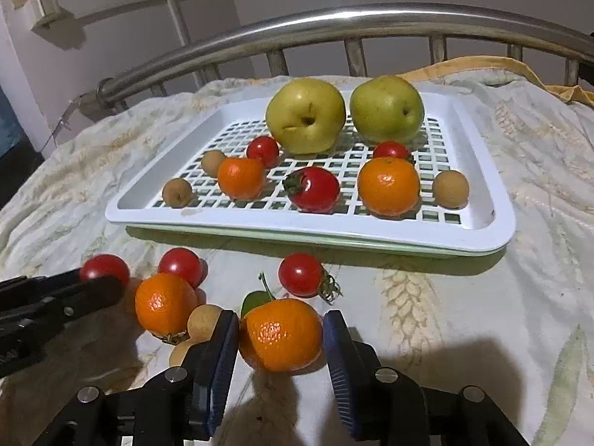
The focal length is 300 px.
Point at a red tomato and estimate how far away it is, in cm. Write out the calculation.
Pixel: (313, 188)
Endpoints: (285, 189), (339, 189)
Apparent size = 339 − 285 = 54 px
Real size ≈ 3.5 cm
Depth = focal length × real size / apparent size = 300 × 3.5 / 54 = 19.4 cm
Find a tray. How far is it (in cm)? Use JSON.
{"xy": [447, 142], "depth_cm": 23.6}
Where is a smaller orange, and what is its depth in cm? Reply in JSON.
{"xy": [388, 181], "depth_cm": 16.7}
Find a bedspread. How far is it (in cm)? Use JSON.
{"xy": [463, 317], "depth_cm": 13.0}
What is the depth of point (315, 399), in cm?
12.3
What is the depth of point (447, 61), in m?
0.348
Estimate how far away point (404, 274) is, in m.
0.161
